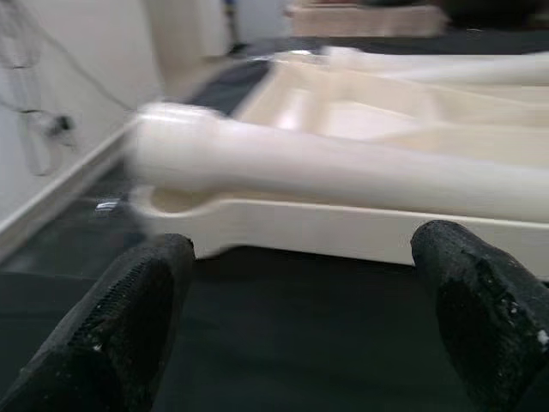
Find the real distance, not the image one, between point (137, 171) and point (485, 251). I need it in centimetres. Number only.
Answer:
16.6
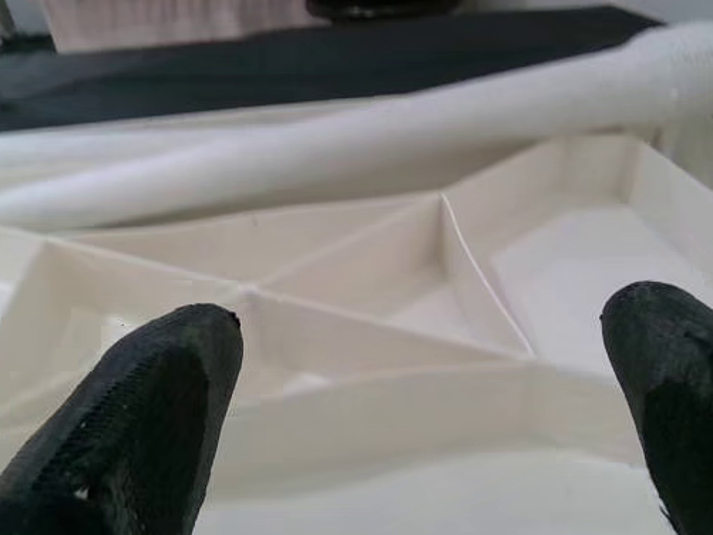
Find the real distance, not the image one, between point (330, 488) and point (682, 495). I need it in centimetres. Number only.
Answer:
11.4
